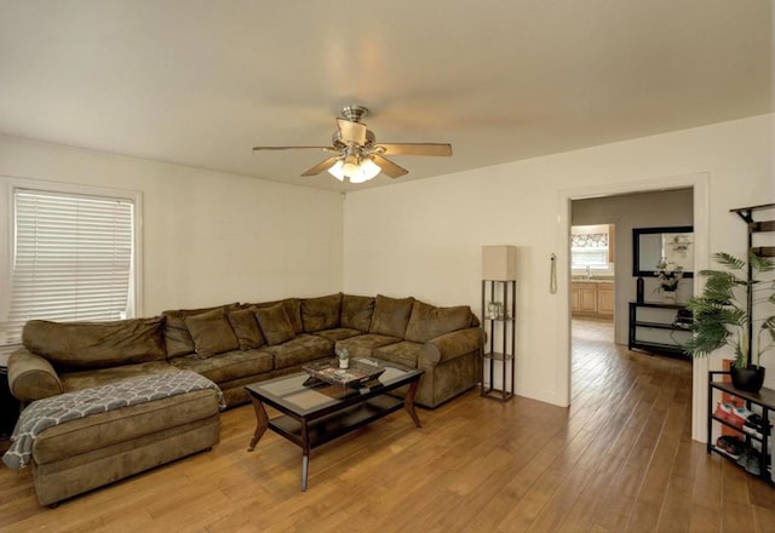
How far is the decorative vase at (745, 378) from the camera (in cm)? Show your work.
Edges: (730, 378), (764, 378)
True size ≈ 23.2 cm
Size in pixels = 764 - 730 = 34 px
Focal length ≈ 370 px
Distance from the camera = focal length × true size / size in pixels = 370 × 23.2 / 34 = 252.5 cm
